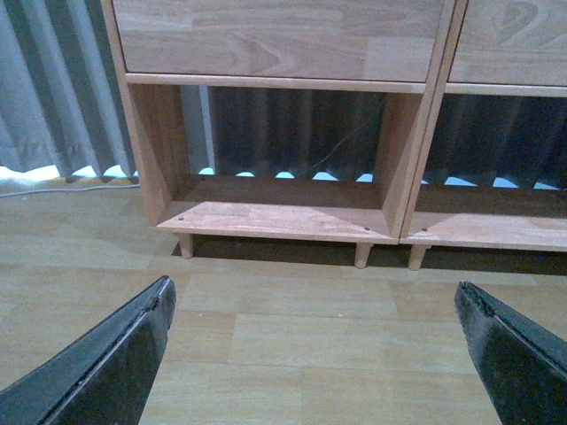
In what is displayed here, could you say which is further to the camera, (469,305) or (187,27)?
(187,27)

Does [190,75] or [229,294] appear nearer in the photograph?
[190,75]

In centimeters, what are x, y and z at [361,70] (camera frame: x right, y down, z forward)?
(14.0, -26.4, 63.3)

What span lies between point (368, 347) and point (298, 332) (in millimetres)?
147

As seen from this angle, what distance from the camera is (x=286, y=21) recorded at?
595mm

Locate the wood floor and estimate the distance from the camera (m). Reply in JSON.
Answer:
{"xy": [293, 302], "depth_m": 0.819}

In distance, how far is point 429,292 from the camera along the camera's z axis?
0.851 m

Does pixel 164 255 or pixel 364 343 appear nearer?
pixel 364 343

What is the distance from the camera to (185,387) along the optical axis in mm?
646

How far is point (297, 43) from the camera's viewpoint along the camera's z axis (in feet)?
2.012

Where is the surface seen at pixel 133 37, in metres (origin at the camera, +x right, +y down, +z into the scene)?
(-0.270, -0.324, 0.630)

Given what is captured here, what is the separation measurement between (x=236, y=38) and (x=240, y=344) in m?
0.583

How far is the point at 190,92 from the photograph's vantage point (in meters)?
1.009

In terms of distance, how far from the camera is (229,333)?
2.439 feet

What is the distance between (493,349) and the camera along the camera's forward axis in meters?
0.085

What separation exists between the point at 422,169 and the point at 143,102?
60.7 centimetres

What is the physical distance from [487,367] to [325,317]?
0.723 meters

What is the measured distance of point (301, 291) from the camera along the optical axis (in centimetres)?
84.8
